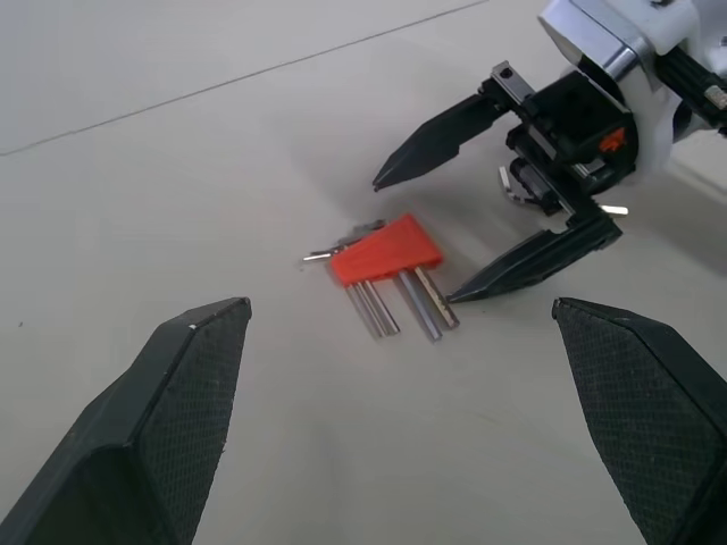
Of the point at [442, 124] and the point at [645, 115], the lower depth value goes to the point at [645, 115].
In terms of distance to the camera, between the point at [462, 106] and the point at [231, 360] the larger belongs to the point at [462, 106].
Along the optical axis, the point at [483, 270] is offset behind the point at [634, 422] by 12 centimetres.
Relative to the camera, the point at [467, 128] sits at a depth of 22 centimetres.
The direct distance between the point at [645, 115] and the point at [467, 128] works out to 8 centimetres.
